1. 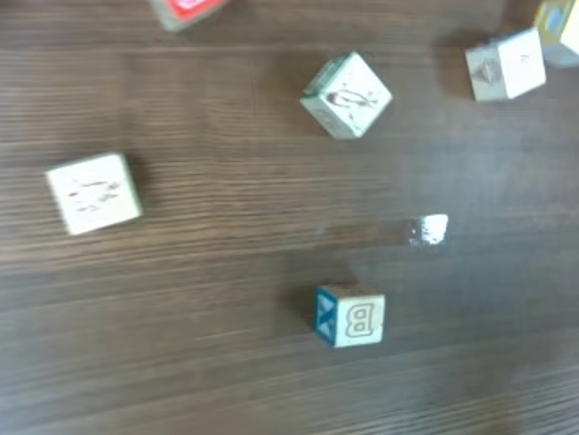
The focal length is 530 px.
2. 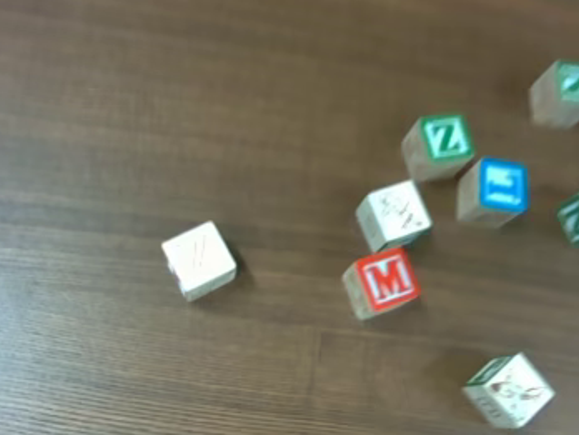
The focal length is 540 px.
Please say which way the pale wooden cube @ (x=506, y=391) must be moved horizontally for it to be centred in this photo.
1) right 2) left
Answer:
2
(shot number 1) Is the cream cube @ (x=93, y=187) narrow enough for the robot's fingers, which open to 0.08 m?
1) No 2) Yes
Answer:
2
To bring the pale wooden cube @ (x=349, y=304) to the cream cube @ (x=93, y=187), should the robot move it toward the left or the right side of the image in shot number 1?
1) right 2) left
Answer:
2
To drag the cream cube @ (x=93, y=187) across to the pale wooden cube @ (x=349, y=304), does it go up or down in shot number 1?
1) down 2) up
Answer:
1
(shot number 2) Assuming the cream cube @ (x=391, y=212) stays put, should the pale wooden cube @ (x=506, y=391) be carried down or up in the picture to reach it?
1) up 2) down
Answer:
1
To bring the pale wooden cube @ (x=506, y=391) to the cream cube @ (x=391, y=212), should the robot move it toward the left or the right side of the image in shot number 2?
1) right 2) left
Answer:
2
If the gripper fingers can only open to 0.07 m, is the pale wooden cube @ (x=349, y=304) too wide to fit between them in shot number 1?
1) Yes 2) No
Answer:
2
